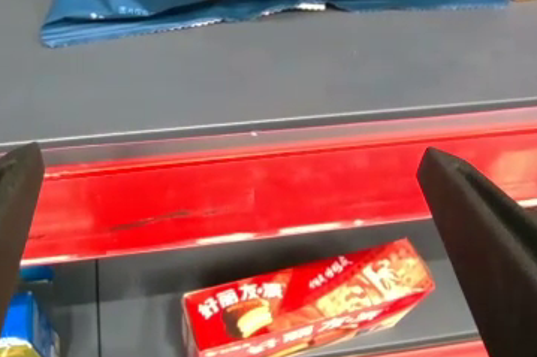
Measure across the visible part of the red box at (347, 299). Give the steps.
Physical span ≈ 23.7 cm
Edge pixels: (193, 338), (430, 278)
Span in pixels = sqrt((430 - 193)^2 + (338 - 278)^2) = 244 px
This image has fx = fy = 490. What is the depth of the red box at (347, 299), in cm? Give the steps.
Depth = focal length * physical span / span in pixels = 490 * 23.7 / 244 = 47.6 cm
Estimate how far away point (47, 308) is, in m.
0.55
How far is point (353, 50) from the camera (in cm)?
20.7
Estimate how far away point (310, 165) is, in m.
0.18
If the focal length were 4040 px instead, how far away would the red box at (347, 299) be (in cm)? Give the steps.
Depth = focal length * physical span / span in pixels = 4040 * 23.7 / 244 = 392.4 cm
